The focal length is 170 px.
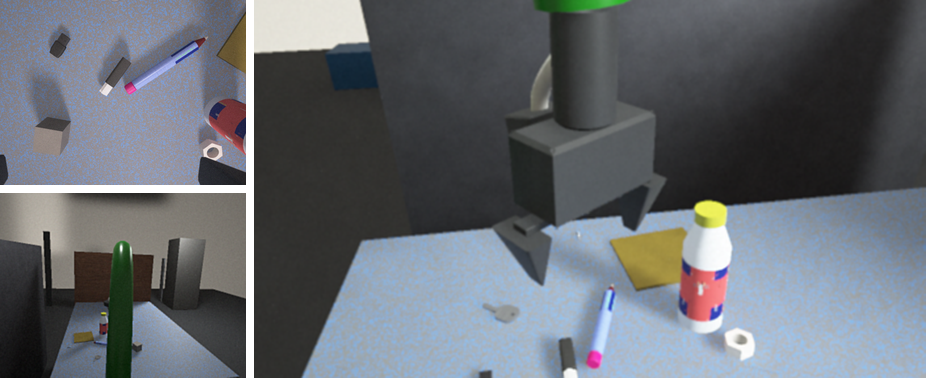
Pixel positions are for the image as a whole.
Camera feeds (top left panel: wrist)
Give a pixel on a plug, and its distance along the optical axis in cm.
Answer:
[115,75], 21.7 cm

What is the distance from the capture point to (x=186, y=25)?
0.217m

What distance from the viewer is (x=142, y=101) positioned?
0.783 ft

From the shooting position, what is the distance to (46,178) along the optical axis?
0.876 feet

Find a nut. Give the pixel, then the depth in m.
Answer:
[214, 153], 0.248 m

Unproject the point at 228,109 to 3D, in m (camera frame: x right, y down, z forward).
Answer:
(0.122, 0.019, 0.196)

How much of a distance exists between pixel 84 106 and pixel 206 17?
198mm

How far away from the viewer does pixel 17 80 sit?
0.769 feet

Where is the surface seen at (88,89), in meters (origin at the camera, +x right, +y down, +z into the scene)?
(-0.048, -0.005, 0.236)

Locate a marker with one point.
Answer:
[164, 65]

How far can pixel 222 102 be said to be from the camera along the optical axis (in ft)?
0.705

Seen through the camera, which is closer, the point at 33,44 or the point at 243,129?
the point at 243,129

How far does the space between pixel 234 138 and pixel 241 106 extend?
39 mm

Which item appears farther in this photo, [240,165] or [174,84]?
[240,165]

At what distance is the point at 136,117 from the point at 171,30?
0.125 metres

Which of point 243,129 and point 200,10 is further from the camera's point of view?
point 200,10

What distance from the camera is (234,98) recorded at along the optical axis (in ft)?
0.776

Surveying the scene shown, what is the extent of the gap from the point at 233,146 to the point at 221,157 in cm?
2.4

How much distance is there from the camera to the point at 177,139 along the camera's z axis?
25.1 centimetres

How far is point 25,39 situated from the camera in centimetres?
22.3

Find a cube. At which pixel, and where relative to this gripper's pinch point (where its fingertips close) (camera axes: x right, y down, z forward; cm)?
(51, 136), offset (-7.9, 1.6, 12.5)
